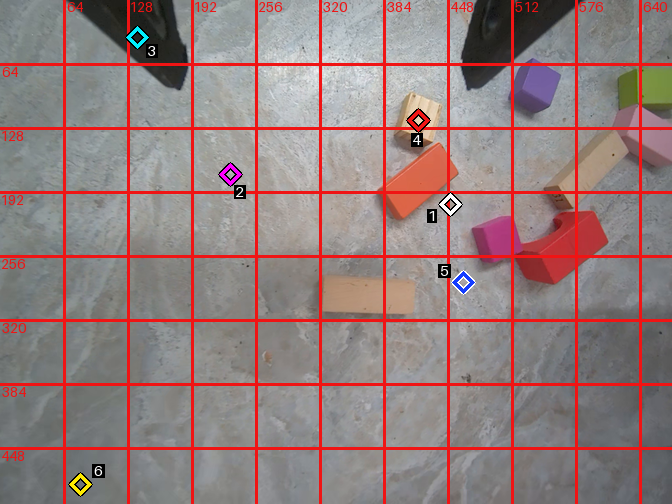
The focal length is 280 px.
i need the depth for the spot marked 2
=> 215 mm
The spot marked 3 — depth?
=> 64 mm
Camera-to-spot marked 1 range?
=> 248 mm
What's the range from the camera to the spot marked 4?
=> 222 mm
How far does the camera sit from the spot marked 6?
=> 215 mm
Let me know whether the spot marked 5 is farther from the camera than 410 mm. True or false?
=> false
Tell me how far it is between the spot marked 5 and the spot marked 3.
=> 260 mm
